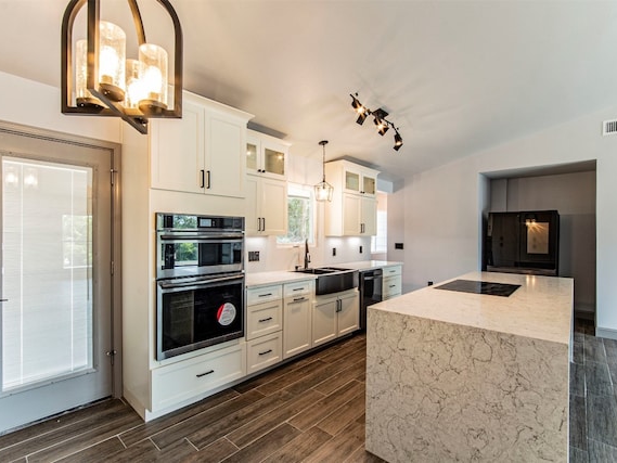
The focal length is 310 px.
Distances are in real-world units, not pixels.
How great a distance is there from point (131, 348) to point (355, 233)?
323 centimetres

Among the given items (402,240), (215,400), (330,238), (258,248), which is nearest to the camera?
(215,400)

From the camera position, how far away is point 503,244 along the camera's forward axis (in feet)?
17.2

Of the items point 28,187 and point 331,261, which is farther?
point 331,261

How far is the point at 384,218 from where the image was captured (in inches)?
264

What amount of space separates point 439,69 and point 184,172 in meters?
2.36

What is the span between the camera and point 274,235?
3.74m

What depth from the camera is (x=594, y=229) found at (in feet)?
17.4

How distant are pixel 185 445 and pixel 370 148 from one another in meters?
3.91

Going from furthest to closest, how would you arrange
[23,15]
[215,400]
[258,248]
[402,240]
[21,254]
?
1. [402,240]
2. [258,248]
3. [215,400]
4. [21,254]
5. [23,15]

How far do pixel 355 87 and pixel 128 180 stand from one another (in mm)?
2112

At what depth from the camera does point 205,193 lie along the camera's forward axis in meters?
2.48

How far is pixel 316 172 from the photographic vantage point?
177 inches

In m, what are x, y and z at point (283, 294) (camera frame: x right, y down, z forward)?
(-0.25, 0.62, 3.11)

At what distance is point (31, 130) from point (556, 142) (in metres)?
6.17

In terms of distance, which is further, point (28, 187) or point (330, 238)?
point (330, 238)

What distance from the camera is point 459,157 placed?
5.50 metres

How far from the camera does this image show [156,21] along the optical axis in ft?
6.20

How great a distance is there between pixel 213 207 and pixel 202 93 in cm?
102

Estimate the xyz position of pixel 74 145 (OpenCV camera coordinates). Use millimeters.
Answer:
(-1786, -653, 2344)

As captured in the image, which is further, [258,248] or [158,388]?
[258,248]

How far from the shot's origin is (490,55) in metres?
2.72

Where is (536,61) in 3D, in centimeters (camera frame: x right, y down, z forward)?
(207, -155, 292)
